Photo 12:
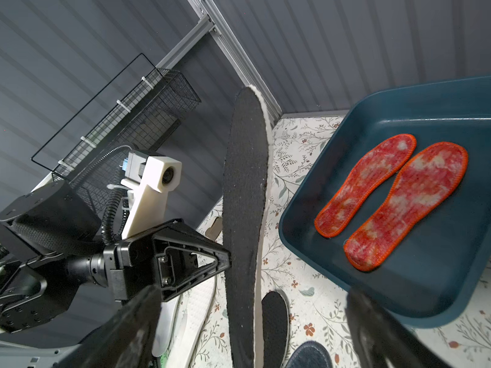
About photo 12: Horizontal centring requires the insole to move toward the left.
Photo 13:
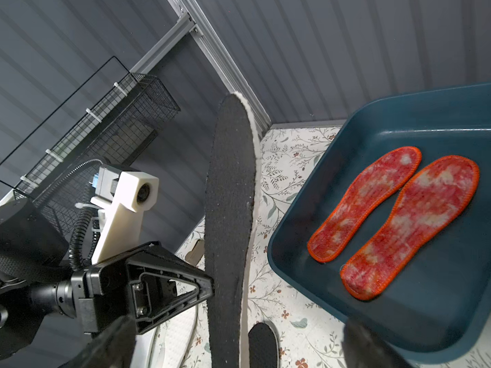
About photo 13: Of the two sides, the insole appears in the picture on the right.
